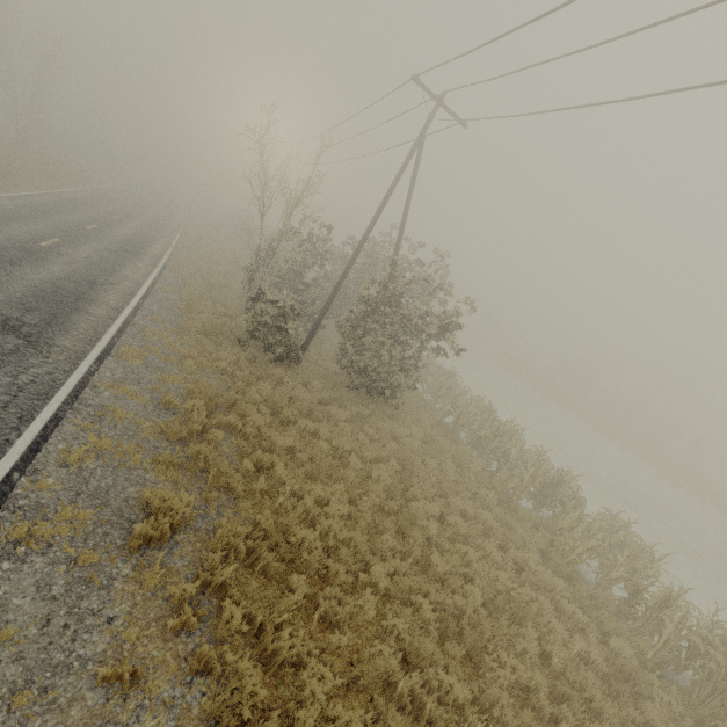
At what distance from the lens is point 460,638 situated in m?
7.10

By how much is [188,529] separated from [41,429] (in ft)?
10.5

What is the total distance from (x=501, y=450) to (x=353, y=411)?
24.8 ft

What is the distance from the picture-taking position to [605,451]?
1327 inches

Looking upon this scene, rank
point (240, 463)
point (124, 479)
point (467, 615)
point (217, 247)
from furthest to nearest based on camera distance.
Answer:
1. point (217, 247)
2. point (240, 463)
3. point (467, 615)
4. point (124, 479)

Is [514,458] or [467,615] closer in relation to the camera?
[467,615]

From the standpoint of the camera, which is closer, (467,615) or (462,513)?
(467,615)

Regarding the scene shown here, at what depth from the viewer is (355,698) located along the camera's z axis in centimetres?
533

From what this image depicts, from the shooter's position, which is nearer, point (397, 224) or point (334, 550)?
point (334, 550)

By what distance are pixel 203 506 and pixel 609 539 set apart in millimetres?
12894

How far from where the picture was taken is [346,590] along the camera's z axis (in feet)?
22.7

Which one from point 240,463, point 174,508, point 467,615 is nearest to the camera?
point 174,508

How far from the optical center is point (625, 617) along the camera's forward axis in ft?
31.8

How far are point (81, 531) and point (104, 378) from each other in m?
4.54

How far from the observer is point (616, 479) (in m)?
25.3

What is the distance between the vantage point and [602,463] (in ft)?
92.5

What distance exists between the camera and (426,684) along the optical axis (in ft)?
19.2

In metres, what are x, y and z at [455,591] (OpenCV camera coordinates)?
(1.96, 4.89, 7.96)
